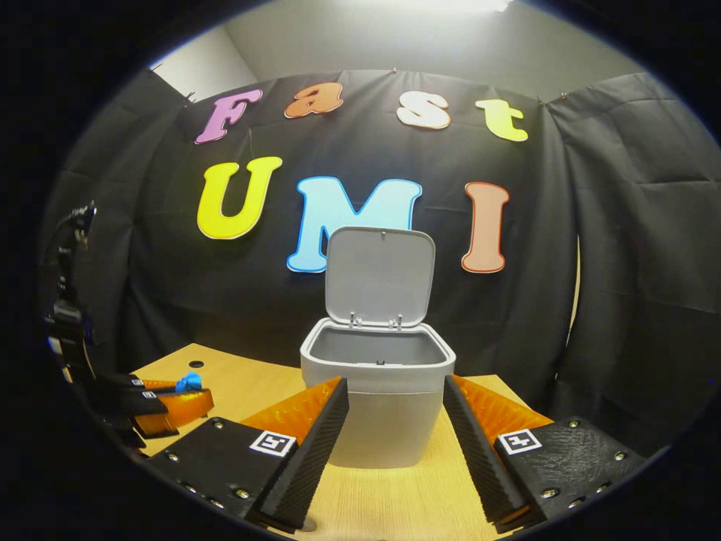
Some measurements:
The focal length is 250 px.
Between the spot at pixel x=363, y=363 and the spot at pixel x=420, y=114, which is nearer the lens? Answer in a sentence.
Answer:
The spot at pixel x=363, y=363 is in front.
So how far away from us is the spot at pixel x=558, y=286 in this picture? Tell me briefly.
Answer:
Roughly 21.8 inches from the viewpoint.
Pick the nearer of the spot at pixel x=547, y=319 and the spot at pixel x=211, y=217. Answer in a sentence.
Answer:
Pretty sure it's the spot at pixel x=547, y=319.
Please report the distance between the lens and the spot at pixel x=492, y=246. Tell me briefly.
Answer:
24.1 inches from the camera.
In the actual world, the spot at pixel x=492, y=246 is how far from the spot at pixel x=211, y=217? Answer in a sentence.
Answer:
My estimate is 34.9 inches.
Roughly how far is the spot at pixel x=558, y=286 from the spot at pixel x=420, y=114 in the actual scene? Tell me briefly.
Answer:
About 30.5 inches.
